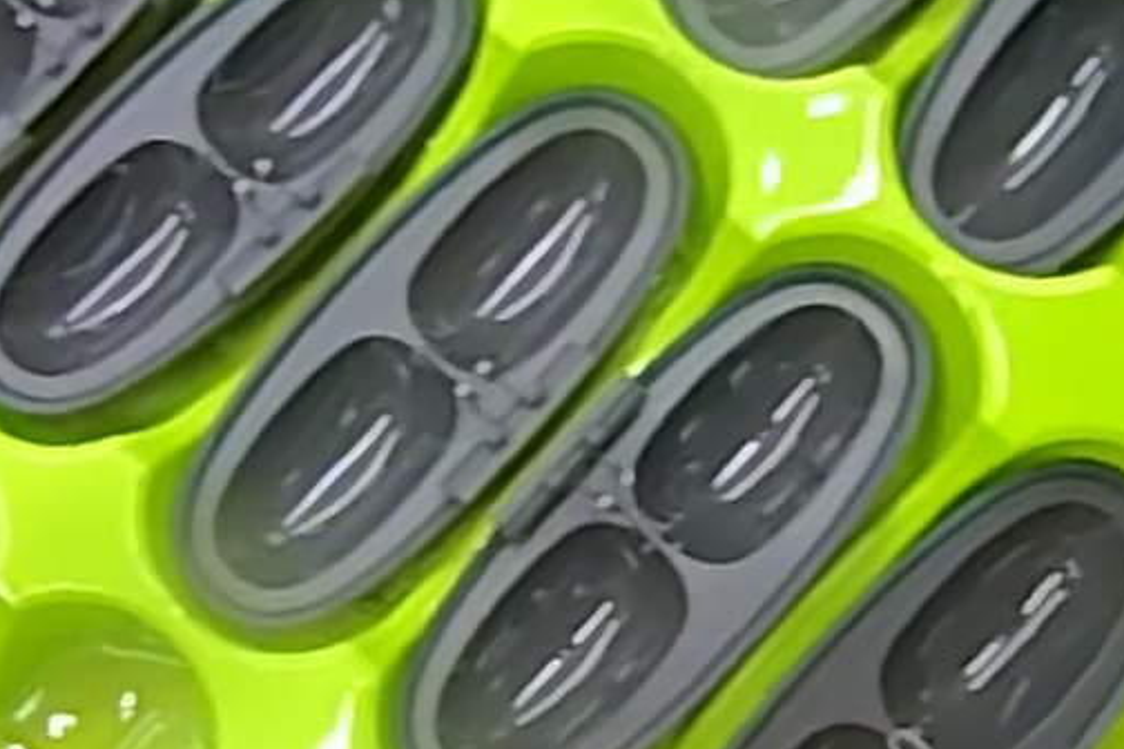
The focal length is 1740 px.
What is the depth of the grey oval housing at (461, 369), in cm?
18.2
